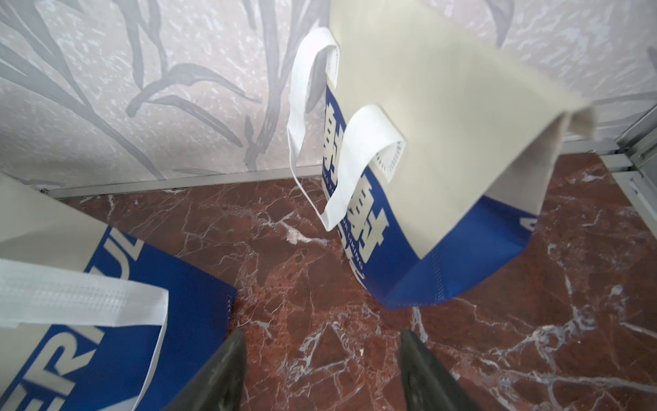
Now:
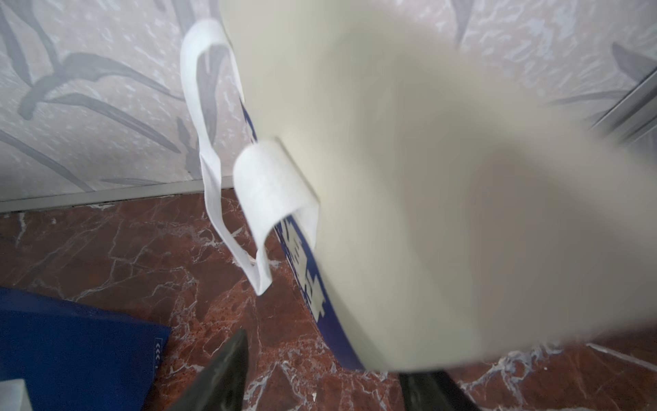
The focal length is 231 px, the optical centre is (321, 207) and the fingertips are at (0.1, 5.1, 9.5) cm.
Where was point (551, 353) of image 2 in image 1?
[585, 329]
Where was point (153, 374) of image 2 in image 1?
[227, 323]
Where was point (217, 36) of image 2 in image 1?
[330, 39]
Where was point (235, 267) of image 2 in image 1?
[289, 244]
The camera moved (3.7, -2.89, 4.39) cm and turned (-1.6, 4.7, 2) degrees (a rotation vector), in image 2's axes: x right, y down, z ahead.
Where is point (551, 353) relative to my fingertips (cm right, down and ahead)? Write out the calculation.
Match in image 1: (585, 329)
Lens distortion: small
Without the rotation = (585, 329) rotated by (1.6, -4.7, -2) degrees = (546, 303)
Parallax in y = 303 − 353 = -50 px
Pixels from centre = 303 − 207 = 96 px
Depth = (focal length × move down − pixels from centre × move ahead) ÷ parallax = (231 × (-2.89) − 96 × 4.39) ÷ (-50) = (-667.59 − 421.44) ÷ (-50) = -1089.03 ÷ (-50) = 21.8 cm
Right of the camera ≈ 21.8 cm
Down from the camera ≈ 12.9 cm
Offset = (right, down, depth) − fingertips = (21.8, 12.9, 21.8) − (0.1, 5.1, 9.5) = (21.7, 7.8, 12.3) cm
Would the fingertips close on that exact spot? no
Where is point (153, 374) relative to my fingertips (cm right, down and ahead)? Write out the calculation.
Match in image 1: (227, 323)
Lens distortion: small
Without the rotation = (227, 323) rotated by (1.6, -4.7, -2) degrees = (210, 323)
Parallax in x = 210 − 153 = 57 px
Pixels from centre = 210 − 321 = -111 px
Depth = (focal length × move right − pixels from centre × move ahead) ÷ parallax = (231 × 3.7 − (-111) × 4.39) ÷ 57 = (854.7 − (-487.29)) ÷ 57 = 1341.99 ÷ 57 = 23.5 cm
Right of the camera ≈ -17.0 cm
Down from the camera ≈ 15.9 cm
Offset = (right, down, depth) − fingertips = (-17.0, 15.9, 23.5) − (0.1, 5.1, 9.5) = (-17.1, 10.8, 14.0) cm
Would the fingertips close on that exact spot? no
